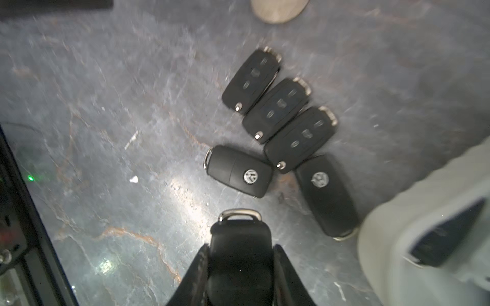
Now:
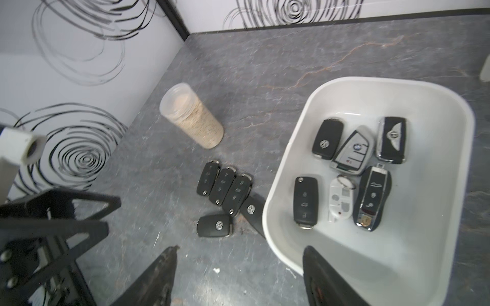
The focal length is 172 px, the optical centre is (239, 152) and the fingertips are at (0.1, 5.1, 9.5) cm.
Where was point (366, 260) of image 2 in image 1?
out of view
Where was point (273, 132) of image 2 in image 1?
[416, 50]
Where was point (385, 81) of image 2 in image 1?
out of view
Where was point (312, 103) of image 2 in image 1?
out of view
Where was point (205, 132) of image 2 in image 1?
out of view
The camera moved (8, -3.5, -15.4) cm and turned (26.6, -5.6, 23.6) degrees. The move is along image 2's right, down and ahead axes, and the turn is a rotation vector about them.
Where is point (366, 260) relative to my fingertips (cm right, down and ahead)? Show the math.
Match in image 1: out of view, so can't triangulate
Depth by eye ≈ 20.7 cm
Right of the camera ≈ 15.4 cm
Down from the camera ≈ 12.2 cm
Offset = (right, down, depth) - fingertips = (15.4, 12.2, 20.7) - (0.1, 5.1, 9.5) = (15.3, 7.1, 11.2) cm
Is that point where the fingertips would close? no
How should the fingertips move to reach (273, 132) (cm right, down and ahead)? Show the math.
Match in image 1: (416, 50)
Lens distortion: small
With the camera's turn undone = (416, 50) rotated by (-26.6, 5.6, -23.6) degrees = (374, 80)
Disparity in x = 374 - 273 = 101 px
Pixels from centre = 374 - 239 = 135 px
Depth = (focal length × move right - pixels from centre × move ahead) / disparity = (172 × 8 - 135 × (-15.4)) / 101 = (1376 - (-2079)) / 101 = 3455 / 101 = 34.2 cm
Right of the camera ≈ 6.7 cm
Down from the camera ≈ -3.6 cm
Offset = (right, down, depth) - fingertips = (6.7, -3.6, 34.2) - (0.1, 5.1, 9.5) = (6.6, -8.7, 24.7) cm
Is that point where the fingertips would close? no
